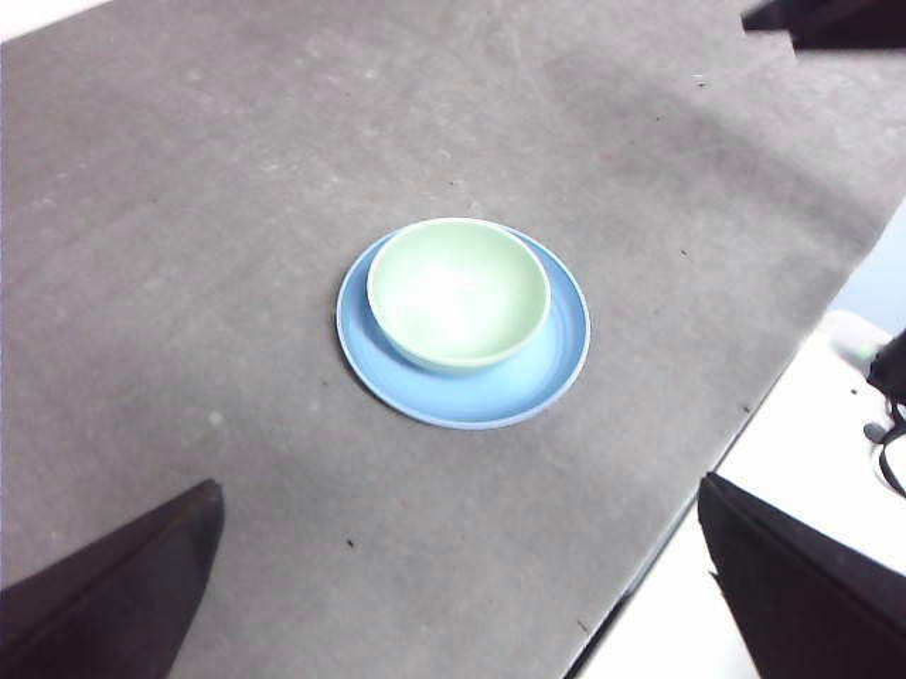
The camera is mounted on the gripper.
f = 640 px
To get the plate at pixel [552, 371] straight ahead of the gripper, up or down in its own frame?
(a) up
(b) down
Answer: (b)
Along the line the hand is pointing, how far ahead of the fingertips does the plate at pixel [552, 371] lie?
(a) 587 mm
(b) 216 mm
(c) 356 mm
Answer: (c)
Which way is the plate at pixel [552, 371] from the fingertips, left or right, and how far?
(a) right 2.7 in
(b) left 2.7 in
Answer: (a)
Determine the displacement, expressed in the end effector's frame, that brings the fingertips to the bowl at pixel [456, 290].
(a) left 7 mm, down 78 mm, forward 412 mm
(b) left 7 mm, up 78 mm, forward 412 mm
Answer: (a)
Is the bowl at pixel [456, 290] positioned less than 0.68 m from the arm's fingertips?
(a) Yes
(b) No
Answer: (a)
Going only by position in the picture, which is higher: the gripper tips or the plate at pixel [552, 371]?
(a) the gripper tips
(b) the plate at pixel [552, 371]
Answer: (b)
